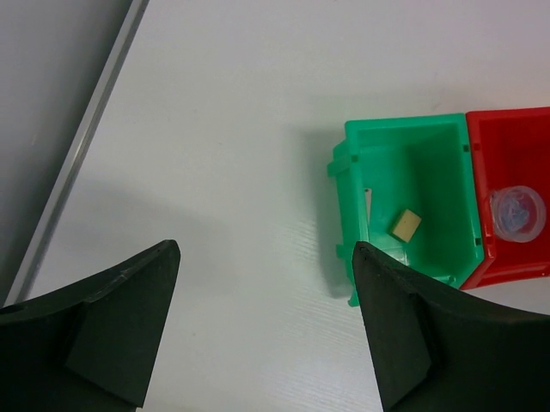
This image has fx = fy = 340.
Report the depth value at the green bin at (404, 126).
It's roughly 30.3 centimeters from the lens.

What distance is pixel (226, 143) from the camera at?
36.3 centimeters, roughly.

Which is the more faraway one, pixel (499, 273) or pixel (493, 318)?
Pixel (499, 273).

